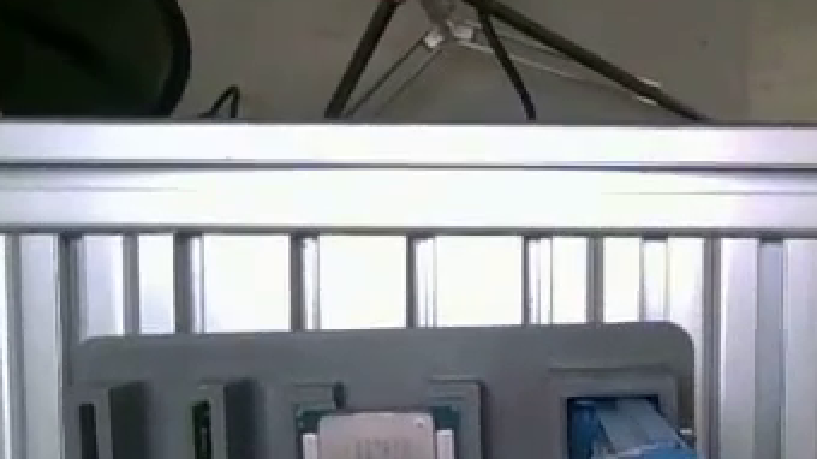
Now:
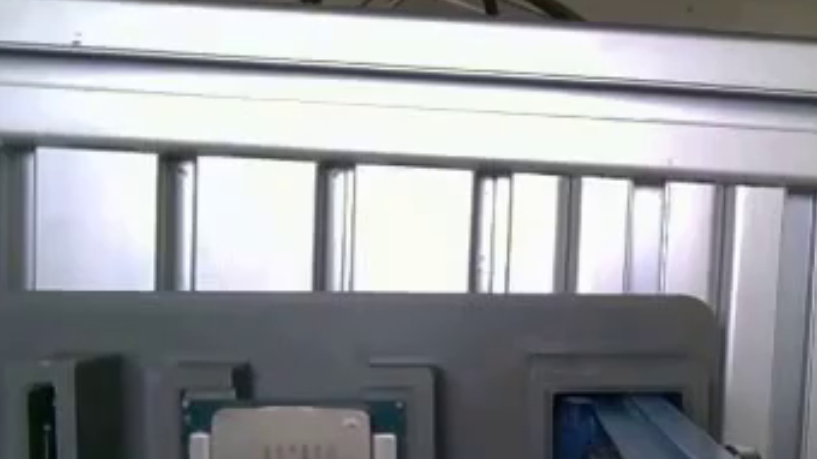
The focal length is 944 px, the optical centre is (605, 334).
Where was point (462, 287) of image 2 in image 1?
[518, 323]
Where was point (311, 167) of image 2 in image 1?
[401, 238]
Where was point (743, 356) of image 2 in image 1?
[732, 366]
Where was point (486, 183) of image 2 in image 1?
[532, 244]
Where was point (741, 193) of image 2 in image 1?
[724, 243]
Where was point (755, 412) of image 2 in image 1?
[744, 408]
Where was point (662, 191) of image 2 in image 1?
[664, 243]
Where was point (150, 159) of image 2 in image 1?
[284, 238]
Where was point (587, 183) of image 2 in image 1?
[608, 241]
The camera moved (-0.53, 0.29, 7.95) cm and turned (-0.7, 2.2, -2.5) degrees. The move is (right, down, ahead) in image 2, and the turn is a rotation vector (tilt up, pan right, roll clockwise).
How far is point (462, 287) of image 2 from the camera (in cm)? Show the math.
In image 1: (518, 323)
Lens distortion: small
Corrected for the turn = (518, 323) rotated by (0.7, -2.2, 2.5) degrees = (482, 307)
Disparity in x = 482 - 462 = 20 px
Pixels from centre = 482 - 605 = -123 px
Depth = (focal length * move right - pixels from centre * move ahead) / disparity = (944 * (-0.53) - (-123) * 7.95) / 20 = (-500.32 - (-977.85)) / 20 = 477.53 / 20 = 23.9 cm
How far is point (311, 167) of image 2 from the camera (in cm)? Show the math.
In image 1: (401, 238)
Lens distortion: small
Corrected for the turn = (401, 238) rotated by (0.7, -2.2, 2.5) degrees = (367, 216)
Disparity in x = 367 - 311 = 56 px
Pixels from centre = 367 - 605 = -238 px
Depth = (focal length * move right - pixels from centre * move ahead) / disparity = (944 * (-0.53) - (-238) * 7.95) / 56 = (-500.32 - (-1892.1)) / 56 = 1391.78 / 56 = 24.9 cm
